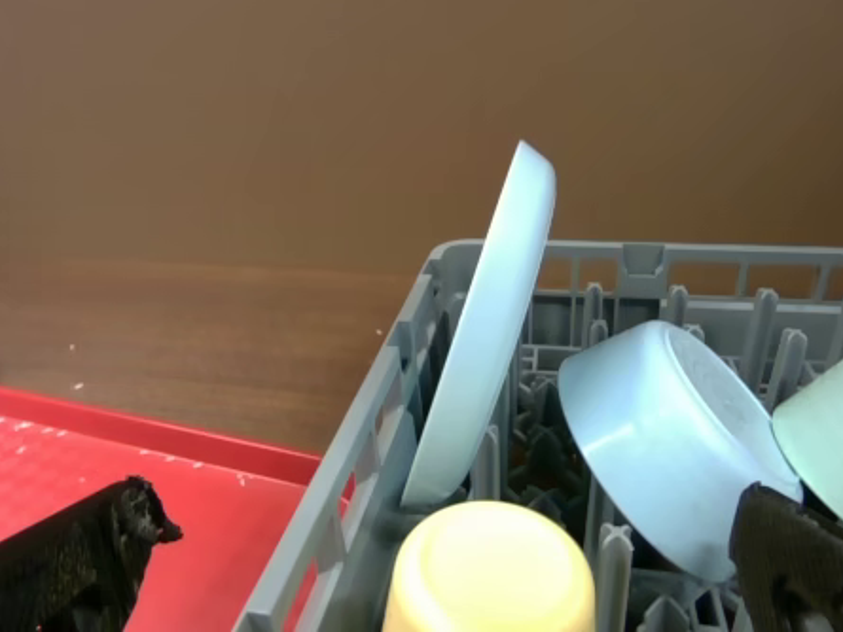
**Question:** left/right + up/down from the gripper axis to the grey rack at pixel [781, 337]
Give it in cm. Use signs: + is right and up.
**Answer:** (21.3, -11.7)

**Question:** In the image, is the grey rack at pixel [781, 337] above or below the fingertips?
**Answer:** above

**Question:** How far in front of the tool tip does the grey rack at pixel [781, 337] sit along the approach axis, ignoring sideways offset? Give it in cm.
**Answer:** 26.9

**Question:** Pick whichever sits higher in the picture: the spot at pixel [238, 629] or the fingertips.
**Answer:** the fingertips

